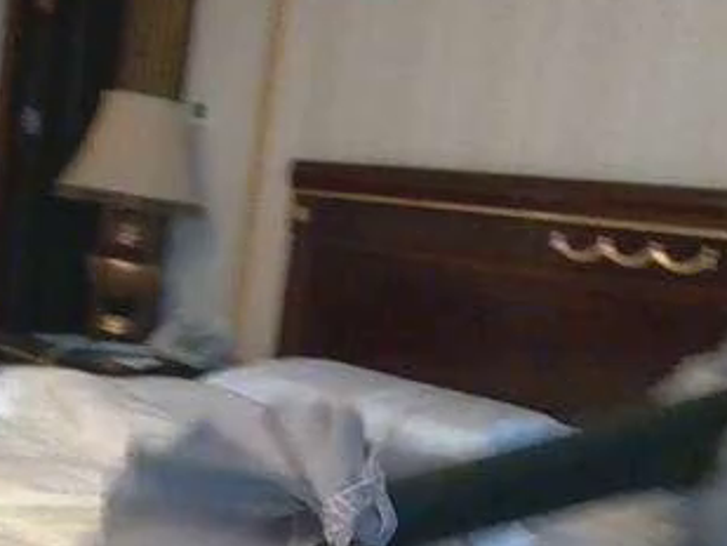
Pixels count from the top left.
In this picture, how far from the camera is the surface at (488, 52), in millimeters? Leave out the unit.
2303

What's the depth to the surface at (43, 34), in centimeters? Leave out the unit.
372.1

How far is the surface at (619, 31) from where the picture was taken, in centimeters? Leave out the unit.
210.3

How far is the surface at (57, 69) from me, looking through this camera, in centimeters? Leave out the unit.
378.4

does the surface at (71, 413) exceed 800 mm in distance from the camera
yep

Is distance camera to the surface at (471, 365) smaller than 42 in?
nope

